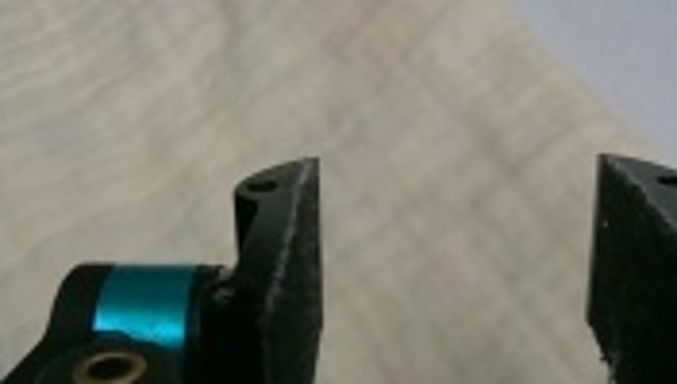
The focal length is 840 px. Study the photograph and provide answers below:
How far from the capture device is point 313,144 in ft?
0.676

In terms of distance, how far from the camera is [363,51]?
8.60 inches

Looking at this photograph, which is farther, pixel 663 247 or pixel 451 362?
pixel 451 362

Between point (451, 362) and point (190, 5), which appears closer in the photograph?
point (451, 362)

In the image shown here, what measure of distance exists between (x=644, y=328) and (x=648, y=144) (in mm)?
110

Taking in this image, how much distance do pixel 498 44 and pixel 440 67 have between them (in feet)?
0.053

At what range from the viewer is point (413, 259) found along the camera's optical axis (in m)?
0.185

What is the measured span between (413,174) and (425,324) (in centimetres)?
3.8

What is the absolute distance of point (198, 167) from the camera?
0.209 m

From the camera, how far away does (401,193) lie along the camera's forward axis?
19.4 cm

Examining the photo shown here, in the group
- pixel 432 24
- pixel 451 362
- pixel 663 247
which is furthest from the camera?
pixel 432 24

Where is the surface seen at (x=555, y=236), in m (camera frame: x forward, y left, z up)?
(0.181, -0.048, -0.010)

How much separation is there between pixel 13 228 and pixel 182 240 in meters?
0.045

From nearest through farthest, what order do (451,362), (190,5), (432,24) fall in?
(451,362)
(432,24)
(190,5)

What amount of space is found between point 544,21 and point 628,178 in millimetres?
128

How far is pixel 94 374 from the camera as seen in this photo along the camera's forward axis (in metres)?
0.069

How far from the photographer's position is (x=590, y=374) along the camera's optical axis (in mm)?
164

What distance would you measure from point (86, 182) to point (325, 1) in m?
0.080

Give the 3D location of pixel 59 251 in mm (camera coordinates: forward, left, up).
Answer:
(203, 67, -14)

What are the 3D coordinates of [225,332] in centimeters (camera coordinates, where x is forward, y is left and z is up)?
(7.3, 1.0, -1.2)

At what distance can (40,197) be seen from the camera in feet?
0.700

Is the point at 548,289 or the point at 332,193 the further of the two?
the point at 332,193

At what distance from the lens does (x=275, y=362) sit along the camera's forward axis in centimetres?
7.6
